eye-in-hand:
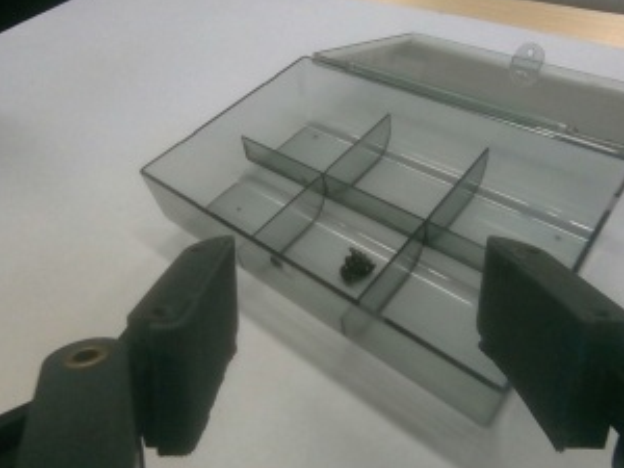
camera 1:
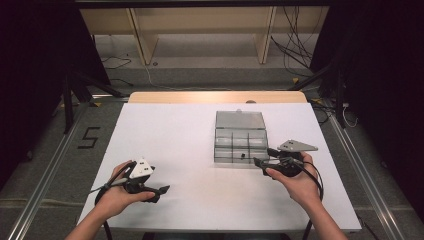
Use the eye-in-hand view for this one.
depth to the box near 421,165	26 centimetres
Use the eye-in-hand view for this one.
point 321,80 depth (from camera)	28 centimetres
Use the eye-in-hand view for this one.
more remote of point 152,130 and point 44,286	Point 152,130
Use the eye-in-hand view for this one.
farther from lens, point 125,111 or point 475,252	Point 125,111
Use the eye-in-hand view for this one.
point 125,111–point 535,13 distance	36 centimetres
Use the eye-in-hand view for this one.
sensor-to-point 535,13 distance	40 centimetres
